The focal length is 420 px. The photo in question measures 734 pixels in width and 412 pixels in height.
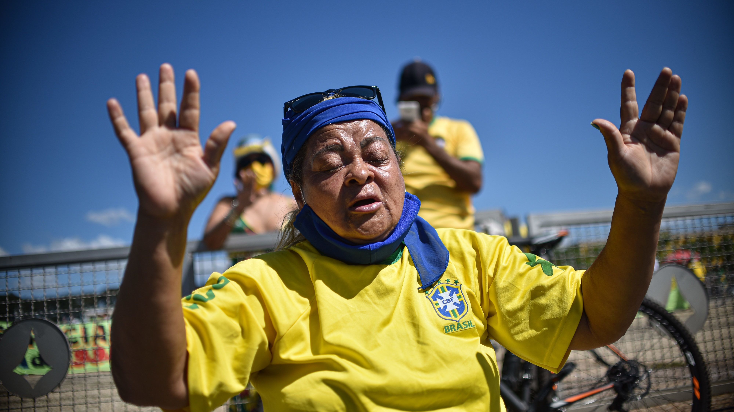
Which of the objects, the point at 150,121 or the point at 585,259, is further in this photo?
the point at 585,259

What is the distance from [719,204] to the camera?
4543mm

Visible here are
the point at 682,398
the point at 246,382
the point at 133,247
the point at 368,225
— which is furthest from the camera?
the point at 682,398

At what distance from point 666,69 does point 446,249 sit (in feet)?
3.08

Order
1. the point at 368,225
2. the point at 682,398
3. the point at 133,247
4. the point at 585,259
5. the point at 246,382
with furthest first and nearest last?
the point at 585,259
the point at 682,398
the point at 368,225
the point at 246,382
the point at 133,247

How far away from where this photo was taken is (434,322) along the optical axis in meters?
1.45

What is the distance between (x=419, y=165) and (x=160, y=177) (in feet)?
8.40

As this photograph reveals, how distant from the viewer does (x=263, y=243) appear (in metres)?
3.64

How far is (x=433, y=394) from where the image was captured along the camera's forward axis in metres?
1.31

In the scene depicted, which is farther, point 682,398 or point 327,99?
point 682,398

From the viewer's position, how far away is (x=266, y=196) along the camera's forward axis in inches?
194

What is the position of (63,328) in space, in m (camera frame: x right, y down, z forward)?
(-2.37, 0.96, 3.24)

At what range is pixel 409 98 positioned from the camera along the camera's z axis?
3928mm

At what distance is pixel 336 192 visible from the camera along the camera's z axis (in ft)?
5.16

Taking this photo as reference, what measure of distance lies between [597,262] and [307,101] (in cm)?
131

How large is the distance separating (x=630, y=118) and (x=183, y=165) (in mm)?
1399

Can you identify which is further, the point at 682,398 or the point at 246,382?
the point at 682,398

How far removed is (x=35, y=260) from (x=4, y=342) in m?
0.62

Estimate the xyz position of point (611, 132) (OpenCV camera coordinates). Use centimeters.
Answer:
(78, -23, 132)

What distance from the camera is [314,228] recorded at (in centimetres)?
162

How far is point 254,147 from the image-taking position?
210 inches

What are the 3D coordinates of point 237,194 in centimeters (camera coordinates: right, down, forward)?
(-133, -12, 427)

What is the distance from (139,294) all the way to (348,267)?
70 cm
